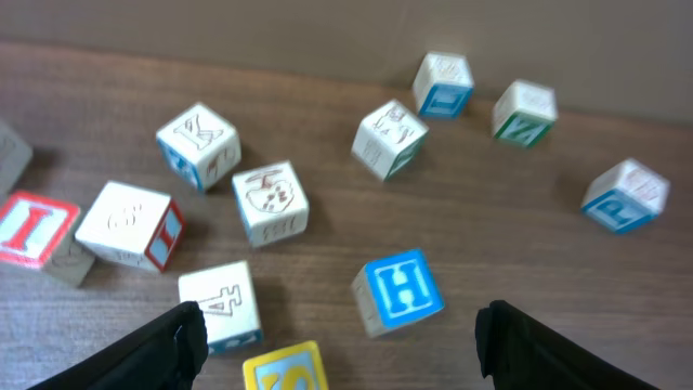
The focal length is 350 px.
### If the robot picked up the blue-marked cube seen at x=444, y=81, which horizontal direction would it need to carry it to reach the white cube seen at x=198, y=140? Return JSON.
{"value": "left"}

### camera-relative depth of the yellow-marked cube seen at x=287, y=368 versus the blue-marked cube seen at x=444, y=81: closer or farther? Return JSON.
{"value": "closer"}

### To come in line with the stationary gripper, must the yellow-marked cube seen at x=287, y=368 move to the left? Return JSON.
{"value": false}

